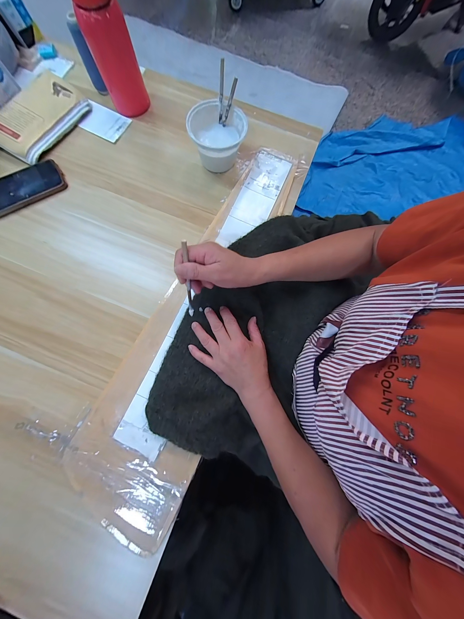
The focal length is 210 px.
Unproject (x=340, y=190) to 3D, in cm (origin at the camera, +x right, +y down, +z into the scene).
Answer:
(63.7, -70.0, 124.9)

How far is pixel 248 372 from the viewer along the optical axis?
1.113ft

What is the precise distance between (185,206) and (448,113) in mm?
1999

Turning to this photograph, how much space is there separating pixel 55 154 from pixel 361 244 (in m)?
0.638

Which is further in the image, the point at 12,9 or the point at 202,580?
the point at 202,580

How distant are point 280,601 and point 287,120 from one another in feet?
3.805

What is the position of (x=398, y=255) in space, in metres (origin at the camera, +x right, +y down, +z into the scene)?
(0.231, -0.074, 0.294)

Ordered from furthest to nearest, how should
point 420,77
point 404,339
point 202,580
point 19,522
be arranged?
point 420,77, point 202,580, point 19,522, point 404,339

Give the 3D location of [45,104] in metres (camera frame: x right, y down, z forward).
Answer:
(-0.400, -0.441, 0.457)

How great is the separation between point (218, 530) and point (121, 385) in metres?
0.610

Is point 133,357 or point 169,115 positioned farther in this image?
point 169,115

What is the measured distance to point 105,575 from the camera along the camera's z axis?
298 mm

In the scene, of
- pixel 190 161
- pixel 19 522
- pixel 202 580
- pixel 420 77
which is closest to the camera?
pixel 19 522

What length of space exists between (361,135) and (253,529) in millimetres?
1987

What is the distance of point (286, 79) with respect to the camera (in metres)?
1.388

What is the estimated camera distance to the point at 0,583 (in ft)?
0.985

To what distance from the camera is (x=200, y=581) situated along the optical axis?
600 mm

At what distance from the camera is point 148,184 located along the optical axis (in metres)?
0.453

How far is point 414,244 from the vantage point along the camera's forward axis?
262mm

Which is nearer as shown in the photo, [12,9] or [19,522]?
[19,522]

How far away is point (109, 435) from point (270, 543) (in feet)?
2.026

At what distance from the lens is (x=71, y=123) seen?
46.1 centimetres

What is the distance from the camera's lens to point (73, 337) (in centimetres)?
38.1
